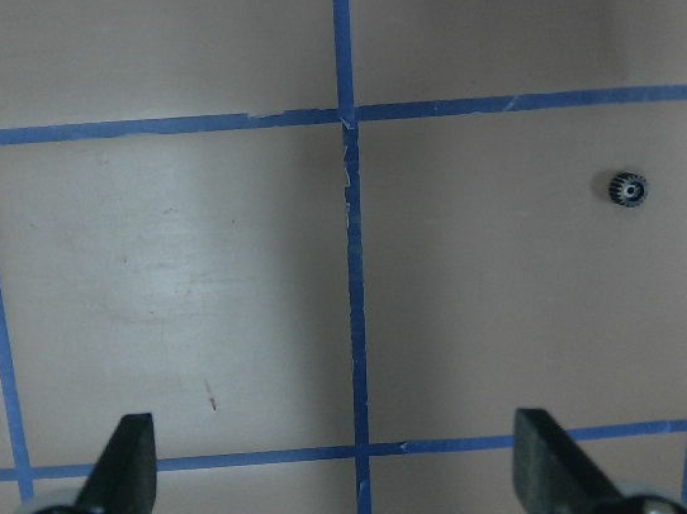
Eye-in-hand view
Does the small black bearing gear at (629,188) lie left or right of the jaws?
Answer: Right.
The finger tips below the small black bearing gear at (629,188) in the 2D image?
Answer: Yes.
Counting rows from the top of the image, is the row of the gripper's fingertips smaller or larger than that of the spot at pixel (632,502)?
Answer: The row number is smaller for the gripper's fingertips.
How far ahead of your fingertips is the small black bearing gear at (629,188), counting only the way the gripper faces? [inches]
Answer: Around 9.2 inches forward.
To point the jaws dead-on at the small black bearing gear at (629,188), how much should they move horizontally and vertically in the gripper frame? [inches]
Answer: You'd move 8.3 inches right and 1.9 inches up.
